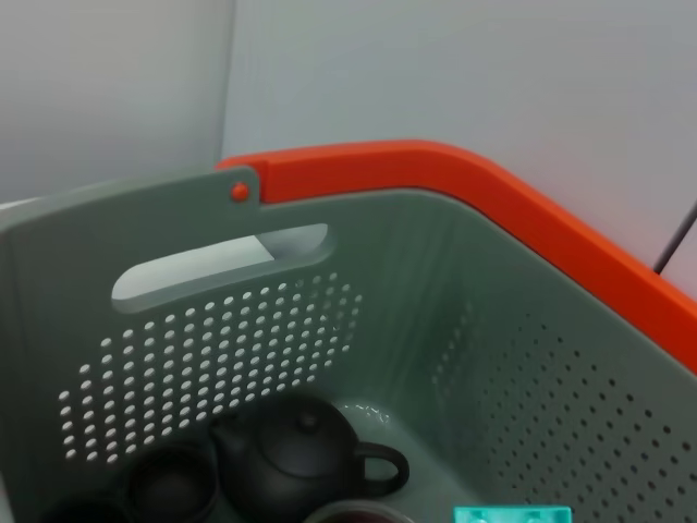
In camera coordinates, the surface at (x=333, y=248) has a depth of 35 centimetres.
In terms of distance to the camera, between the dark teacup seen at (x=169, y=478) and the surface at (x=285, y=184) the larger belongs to the dark teacup seen at (x=169, y=478).
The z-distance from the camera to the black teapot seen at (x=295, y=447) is 36 centimetres.
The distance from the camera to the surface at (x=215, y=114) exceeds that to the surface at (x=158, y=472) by 28 centimetres.
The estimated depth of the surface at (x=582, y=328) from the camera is 32 centimetres.
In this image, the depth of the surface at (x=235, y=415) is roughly 39 centimetres.
